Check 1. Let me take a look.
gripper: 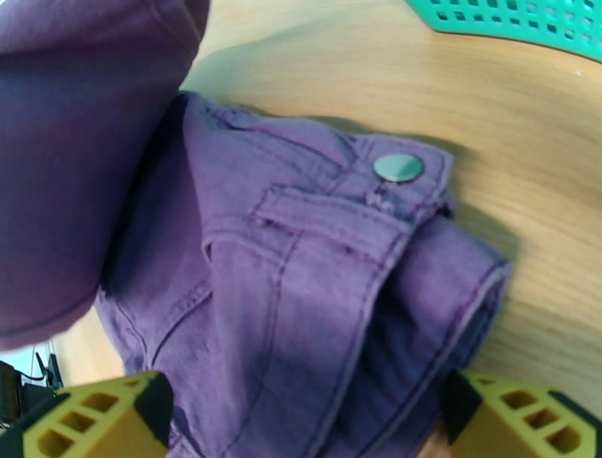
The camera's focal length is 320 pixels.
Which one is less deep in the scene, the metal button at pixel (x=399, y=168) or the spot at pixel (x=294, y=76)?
the metal button at pixel (x=399, y=168)
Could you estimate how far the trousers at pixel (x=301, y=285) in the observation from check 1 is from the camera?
roughly 108 millimetres
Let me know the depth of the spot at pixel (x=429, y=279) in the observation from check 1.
roughly 96 millimetres
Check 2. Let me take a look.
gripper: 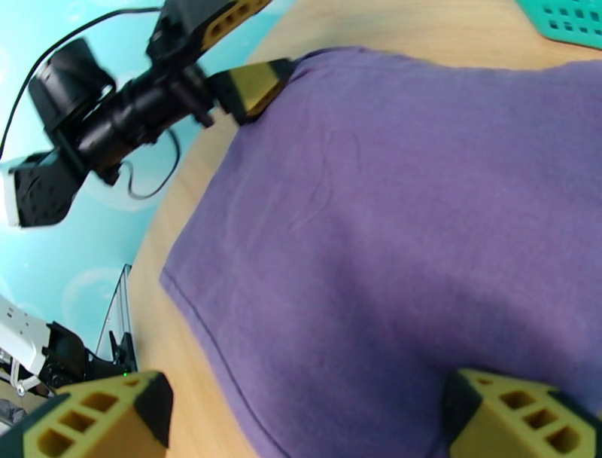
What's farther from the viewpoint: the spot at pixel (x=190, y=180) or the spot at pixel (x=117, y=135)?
the spot at pixel (x=190, y=180)
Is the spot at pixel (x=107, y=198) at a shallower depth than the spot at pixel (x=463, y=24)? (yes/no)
no
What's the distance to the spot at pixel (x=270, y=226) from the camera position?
roughly 217 millimetres
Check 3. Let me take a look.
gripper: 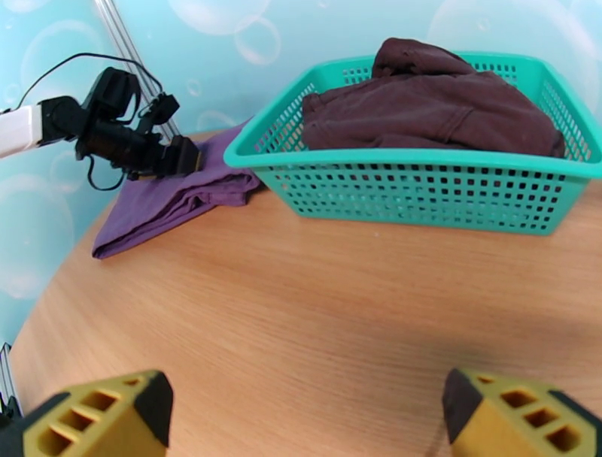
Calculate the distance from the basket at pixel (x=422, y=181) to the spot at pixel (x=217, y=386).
roughly 235 millimetres
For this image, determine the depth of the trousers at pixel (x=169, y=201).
roughly 419 millimetres
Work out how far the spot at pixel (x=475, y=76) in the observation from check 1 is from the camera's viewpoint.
roughly 126 millimetres
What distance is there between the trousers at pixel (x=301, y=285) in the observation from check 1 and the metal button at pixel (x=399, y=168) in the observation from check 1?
roughly 54 millimetres
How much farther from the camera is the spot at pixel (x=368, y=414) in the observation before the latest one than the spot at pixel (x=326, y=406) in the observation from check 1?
25 millimetres
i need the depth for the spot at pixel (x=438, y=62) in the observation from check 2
roughly 180 millimetres
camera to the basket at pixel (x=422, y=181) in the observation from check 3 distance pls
roughly 226 millimetres
